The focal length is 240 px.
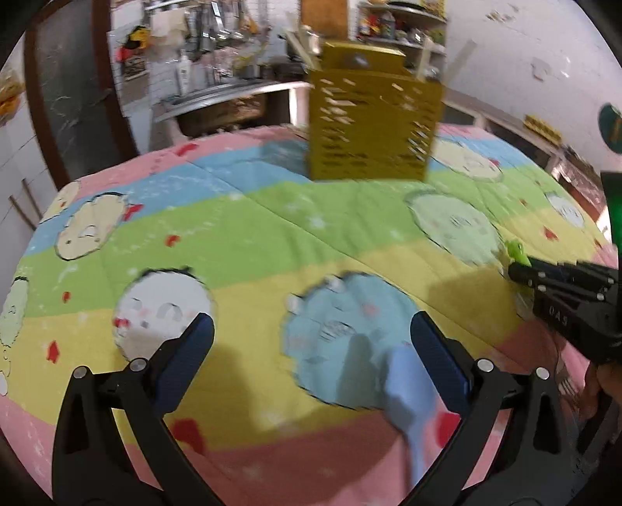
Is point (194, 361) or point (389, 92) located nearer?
point (194, 361)

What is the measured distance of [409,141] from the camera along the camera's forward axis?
0.24 m

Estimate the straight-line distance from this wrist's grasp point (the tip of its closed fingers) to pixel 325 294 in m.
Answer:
0.04

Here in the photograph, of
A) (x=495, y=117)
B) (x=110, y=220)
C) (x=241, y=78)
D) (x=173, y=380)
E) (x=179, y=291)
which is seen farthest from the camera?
(x=241, y=78)

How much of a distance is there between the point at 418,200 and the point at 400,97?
0.377 feet

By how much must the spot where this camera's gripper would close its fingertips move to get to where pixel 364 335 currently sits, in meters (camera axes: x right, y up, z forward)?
(0.035, -0.022, 0.016)

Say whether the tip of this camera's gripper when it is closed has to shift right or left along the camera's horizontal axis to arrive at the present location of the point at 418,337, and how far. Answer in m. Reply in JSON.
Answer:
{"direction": "right", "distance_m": 0.050}

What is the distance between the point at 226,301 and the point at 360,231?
12.7 centimetres

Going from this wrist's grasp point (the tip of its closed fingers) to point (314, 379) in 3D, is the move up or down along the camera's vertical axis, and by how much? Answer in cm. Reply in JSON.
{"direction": "down", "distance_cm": 4.3}

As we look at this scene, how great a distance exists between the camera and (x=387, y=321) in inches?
5.98

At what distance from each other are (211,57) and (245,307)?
1.49 m

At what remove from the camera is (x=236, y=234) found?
212 mm

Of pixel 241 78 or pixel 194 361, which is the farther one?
pixel 241 78

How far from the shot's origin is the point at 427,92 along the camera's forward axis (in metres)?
0.20

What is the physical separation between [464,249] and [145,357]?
28.2 cm

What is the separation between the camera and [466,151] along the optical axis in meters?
0.35

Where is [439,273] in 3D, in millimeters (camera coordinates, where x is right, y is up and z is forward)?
(106, -21, 178)

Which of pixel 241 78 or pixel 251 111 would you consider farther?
pixel 241 78

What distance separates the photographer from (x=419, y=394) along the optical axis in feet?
0.37

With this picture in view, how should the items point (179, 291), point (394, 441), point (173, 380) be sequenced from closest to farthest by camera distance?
1. point (173, 380)
2. point (394, 441)
3. point (179, 291)

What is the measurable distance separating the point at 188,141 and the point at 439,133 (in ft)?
1.61

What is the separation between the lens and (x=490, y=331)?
0.453 ft

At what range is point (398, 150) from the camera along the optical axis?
0.830ft

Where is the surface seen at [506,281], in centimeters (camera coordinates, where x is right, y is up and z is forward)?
(18.3, -3.1, 16.8)

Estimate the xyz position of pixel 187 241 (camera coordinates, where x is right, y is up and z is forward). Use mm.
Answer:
(-116, 6, 205)

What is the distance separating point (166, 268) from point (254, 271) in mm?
83

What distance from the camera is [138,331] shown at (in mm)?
141
